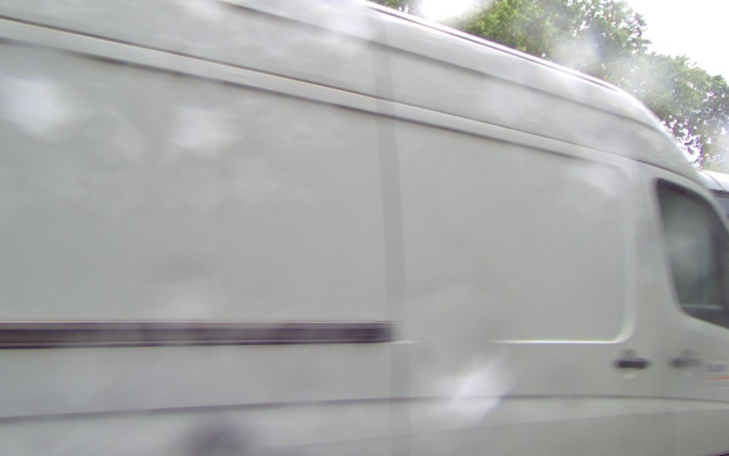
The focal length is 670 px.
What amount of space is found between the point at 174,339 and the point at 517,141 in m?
1.65

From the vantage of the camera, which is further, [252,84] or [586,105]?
[586,105]

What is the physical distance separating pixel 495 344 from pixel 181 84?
57.3 inches

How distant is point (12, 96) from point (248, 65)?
2.29 feet

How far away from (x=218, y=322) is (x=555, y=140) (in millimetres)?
1759

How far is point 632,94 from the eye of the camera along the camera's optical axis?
3303 millimetres

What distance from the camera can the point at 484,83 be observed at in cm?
281

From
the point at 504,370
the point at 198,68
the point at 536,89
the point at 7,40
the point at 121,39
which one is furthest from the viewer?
the point at 536,89

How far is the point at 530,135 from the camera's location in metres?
2.88

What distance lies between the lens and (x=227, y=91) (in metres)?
2.08

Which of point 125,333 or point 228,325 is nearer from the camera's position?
point 125,333

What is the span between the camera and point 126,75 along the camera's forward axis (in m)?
1.91

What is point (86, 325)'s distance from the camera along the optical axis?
1696 mm

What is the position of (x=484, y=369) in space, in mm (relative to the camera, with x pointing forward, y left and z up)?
(2541, -450, -516)

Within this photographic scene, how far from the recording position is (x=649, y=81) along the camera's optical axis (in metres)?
3.18

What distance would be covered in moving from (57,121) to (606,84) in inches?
97.0

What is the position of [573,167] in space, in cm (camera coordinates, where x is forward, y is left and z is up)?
(301, -90, 24)

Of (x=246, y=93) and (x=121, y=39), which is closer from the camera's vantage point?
(x=121, y=39)

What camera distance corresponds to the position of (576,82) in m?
3.12

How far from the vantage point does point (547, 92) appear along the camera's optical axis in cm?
303

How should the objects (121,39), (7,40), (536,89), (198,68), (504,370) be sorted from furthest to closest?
(536,89)
(504,370)
(198,68)
(121,39)
(7,40)

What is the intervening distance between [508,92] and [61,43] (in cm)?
177

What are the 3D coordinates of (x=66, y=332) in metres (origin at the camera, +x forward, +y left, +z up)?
(1.67, 0.77, -0.26)
